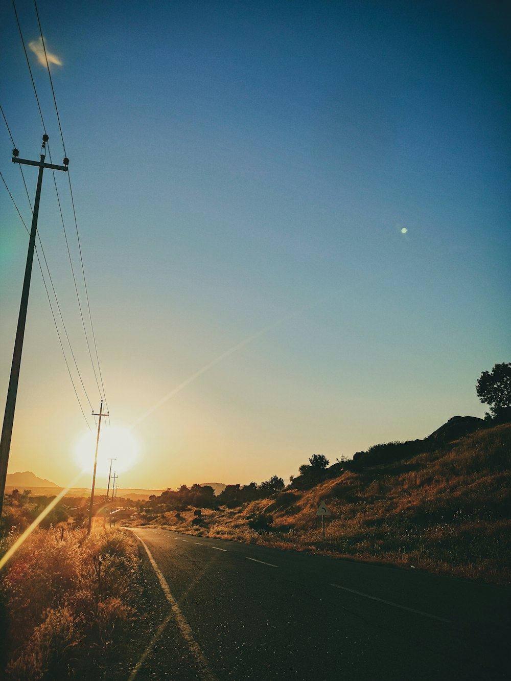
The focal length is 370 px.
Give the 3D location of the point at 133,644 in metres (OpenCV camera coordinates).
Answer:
(-1.70, 4.22, 5.18)

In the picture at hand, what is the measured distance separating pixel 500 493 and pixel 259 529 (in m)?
21.0

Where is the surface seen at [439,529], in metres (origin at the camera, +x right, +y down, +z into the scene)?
(9.20, 9.46, 18.62)

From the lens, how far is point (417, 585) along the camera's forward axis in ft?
28.3

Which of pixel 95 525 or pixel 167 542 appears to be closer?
pixel 167 542

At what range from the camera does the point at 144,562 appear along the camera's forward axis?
1431 cm

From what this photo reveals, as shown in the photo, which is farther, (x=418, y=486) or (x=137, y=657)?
(x=418, y=486)

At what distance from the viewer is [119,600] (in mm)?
6887

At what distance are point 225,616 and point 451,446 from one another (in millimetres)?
36168

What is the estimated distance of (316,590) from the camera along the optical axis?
8.12 metres

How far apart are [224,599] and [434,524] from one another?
17414mm

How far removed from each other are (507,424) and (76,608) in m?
38.9

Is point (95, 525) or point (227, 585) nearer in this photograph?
point (227, 585)

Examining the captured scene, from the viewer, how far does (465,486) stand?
24.4m

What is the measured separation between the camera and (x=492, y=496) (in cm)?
2092

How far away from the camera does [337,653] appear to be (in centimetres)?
457

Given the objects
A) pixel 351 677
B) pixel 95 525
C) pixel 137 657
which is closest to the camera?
pixel 351 677

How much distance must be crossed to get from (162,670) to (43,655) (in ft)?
4.67

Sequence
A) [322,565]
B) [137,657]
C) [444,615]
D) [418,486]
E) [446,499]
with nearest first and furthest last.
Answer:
[137,657]
[444,615]
[322,565]
[446,499]
[418,486]

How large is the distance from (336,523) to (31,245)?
27.0m

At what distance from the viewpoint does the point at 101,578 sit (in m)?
8.35

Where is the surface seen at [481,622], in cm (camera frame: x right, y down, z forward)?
(342, 427, 564)

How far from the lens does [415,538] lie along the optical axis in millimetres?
18297
